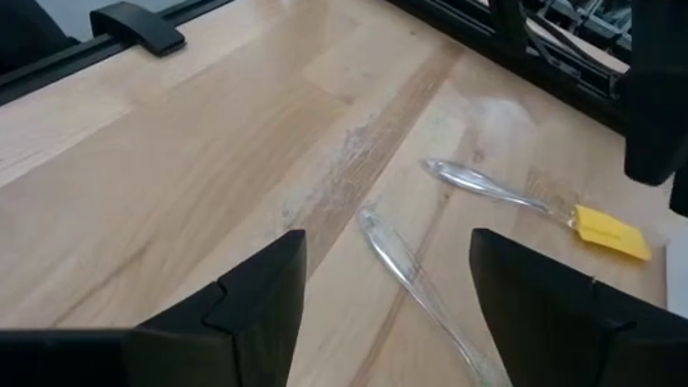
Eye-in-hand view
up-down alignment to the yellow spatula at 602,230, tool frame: Down 8 cm.
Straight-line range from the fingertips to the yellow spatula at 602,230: 25 cm.
